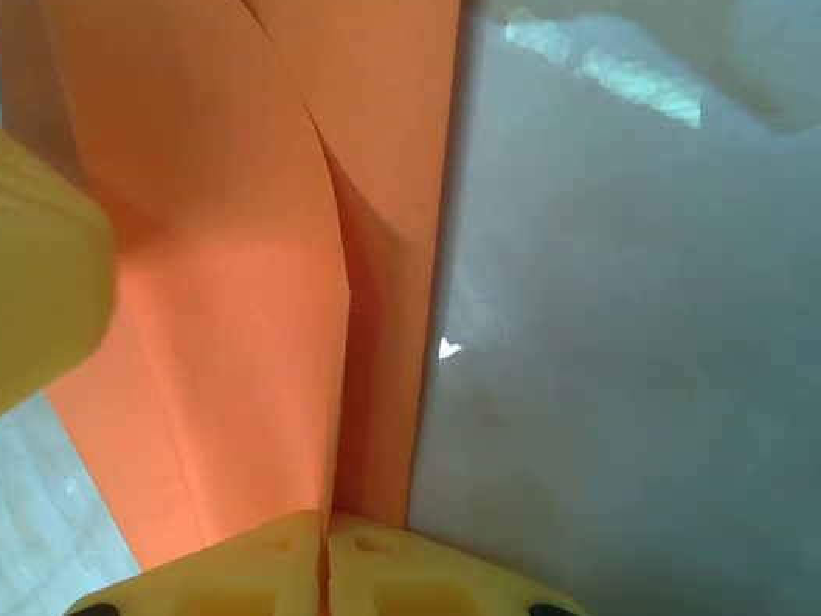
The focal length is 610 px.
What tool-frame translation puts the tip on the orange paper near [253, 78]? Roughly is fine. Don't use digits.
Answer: Left: one centimetre, up: seven centimetres, forward: one centimetre
